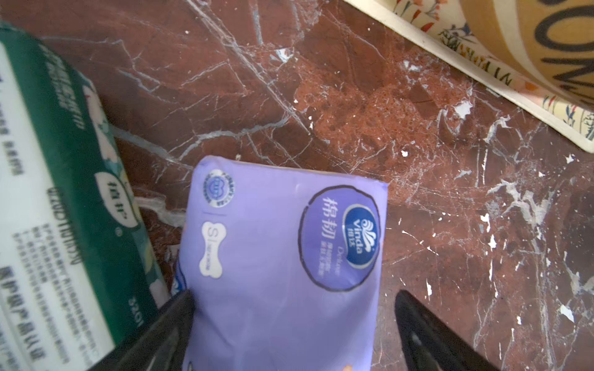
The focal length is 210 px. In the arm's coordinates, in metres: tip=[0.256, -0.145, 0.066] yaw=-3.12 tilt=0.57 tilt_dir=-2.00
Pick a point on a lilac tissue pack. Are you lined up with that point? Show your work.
Lilac tissue pack: at (282, 244)
Going straight down, the gripper lands at: (296, 302)
Error right in the picture ≈ -0.007 m
Error up in the picture ≈ 0.027 m
Picture right, in the arm's axes = (cos(yaw), sin(yaw)) = (cos(-3.12), sin(-3.12)) = (-1.000, -0.022)
Picture up, in the arm's axes = (-sin(yaw), cos(yaw)) = (0.022, -1.000)
Move = error right × picture right + error up × picture up = -0.007 × (-1.000, -0.022) + 0.027 × (0.022, -1.000) = (0.008, -0.027) m
New position = tip + move = (0.256, -0.145) + (0.008, -0.027) = (0.264, -0.172) m
Length of the move = √(0.008² + (-0.027)²) = 0.028 m
Lined up (within 0.02 m)? 0.028 ≥ 0.02, so no
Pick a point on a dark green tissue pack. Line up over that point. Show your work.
Dark green tissue pack: at (64, 180)
Going straight down, the gripper lands at: (296, 302)
Error right in the picture ≈ -0.089 m
Error up in the picture ≈ 0.052 m
Picture right, in the arm's axes = (cos(yaw), sin(yaw)) = (cos(-3.12), sin(-3.12)) = (-1.000, -0.022)
Picture up, in the arm's axes = (-sin(yaw), cos(yaw)) = (0.022, -1.000)
Move = error right × picture right + error up × picture up = -0.089 × (-1.000, -0.022) + 0.052 × (0.022, -1.000) = (0.090, -0.050) m
New position = tip + move = (0.256, -0.145) + (0.090, -0.050) = (0.346, -0.195) m
Length of the move = √(0.090² + (-0.050)²) = 0.103 m
Already lined up (within 0.02 m)? 0.103 ≥ 0.02, so no
